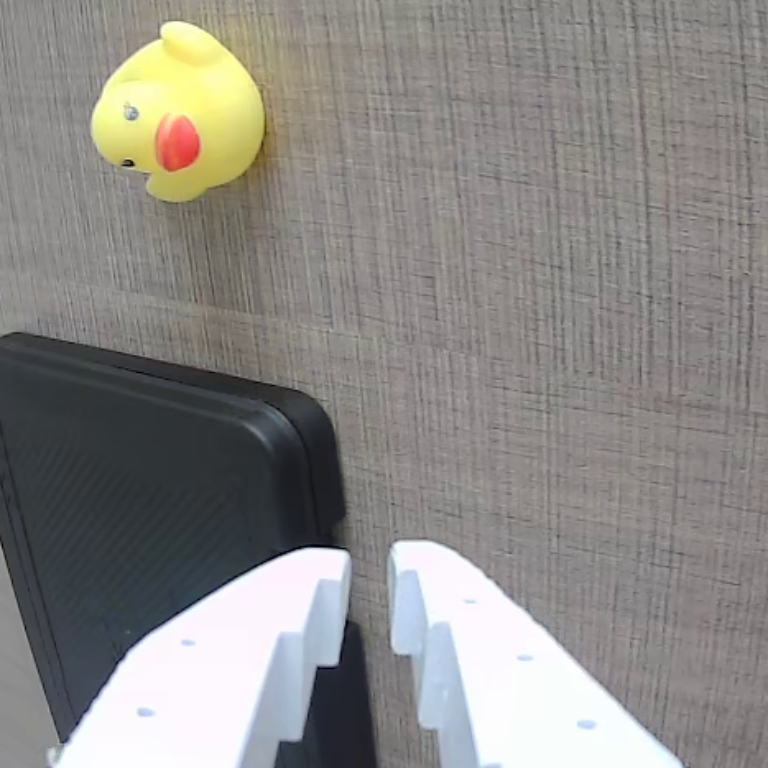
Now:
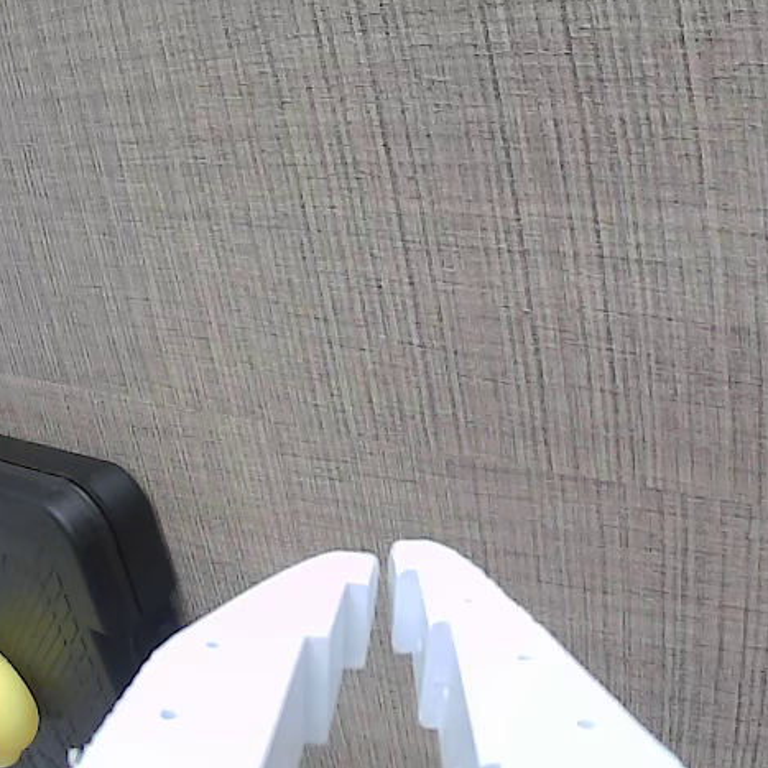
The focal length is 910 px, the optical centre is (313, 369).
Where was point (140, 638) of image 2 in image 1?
hidden
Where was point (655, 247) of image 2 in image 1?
out of view
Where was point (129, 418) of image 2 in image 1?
[330, 348]
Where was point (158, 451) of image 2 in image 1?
[357, 381]
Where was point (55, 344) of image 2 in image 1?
[257, 274]
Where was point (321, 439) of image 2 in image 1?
[533, 374]
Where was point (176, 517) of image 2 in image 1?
[361, 446]
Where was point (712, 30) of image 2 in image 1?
out of view
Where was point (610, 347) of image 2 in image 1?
out of view
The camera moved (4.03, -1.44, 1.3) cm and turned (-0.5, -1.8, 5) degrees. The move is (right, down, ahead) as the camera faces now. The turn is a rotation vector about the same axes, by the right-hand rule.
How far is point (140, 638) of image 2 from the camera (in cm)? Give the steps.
Same point in image 1: hidden, so can't triangulate
Depth by eye ~ 15.8 cm
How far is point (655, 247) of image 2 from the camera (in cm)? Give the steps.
Same point in image 1: out of view, so can't triangulate
Depth by eye ~ 9.7 cm
